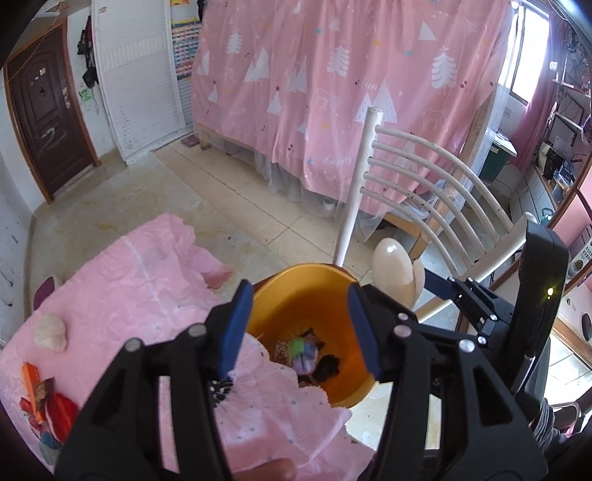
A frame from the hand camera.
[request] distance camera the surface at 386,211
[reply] 96.7 cm
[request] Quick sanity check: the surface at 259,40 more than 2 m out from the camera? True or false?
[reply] false
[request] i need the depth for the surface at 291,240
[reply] 124.0 cm
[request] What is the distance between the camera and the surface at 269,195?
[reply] 147.1 cm
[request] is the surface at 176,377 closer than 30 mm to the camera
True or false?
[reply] false
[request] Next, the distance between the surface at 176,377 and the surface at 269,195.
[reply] 145.8 cm
